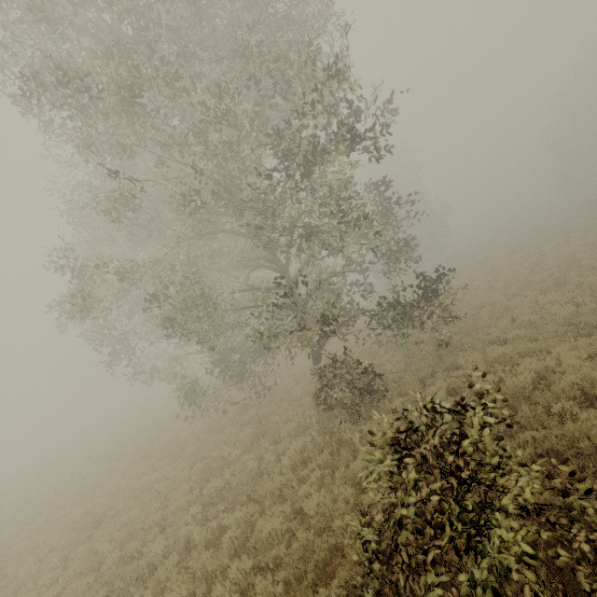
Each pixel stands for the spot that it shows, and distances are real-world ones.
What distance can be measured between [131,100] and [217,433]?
1364cm

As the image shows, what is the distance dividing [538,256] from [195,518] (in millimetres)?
25020

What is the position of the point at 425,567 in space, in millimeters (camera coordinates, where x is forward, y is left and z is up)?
(3090, -1318, -2786)

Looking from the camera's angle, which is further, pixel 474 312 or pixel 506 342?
pixel 474 312

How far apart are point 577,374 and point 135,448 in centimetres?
2050

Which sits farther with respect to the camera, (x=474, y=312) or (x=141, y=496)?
(x=474, y=312)

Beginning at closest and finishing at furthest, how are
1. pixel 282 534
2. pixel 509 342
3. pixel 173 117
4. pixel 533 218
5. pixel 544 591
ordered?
pixel 544 591
pixel 282 534
pixel 173 117
pixel 509 342
pixel 533 218

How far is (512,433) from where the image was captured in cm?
688

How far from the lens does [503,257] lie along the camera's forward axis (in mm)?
24984

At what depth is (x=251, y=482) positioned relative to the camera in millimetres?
9391

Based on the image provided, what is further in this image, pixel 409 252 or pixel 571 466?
pixel 409 252

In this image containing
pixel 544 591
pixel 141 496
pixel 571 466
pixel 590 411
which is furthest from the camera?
pixel 141 496

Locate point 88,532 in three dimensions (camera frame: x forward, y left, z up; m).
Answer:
(10.69, 7.53, -8.37)

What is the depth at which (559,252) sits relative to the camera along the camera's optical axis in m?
19.7

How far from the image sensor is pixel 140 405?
1291 inches

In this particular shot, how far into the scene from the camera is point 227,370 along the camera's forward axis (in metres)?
15.3

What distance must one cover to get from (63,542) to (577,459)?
49.9 ft

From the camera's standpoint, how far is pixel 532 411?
7.02 metres

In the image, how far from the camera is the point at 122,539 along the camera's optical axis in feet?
30.3

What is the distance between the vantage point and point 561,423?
667cm

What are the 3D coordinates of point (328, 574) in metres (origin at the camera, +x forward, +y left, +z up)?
(5.75, -0.58, -5.31)
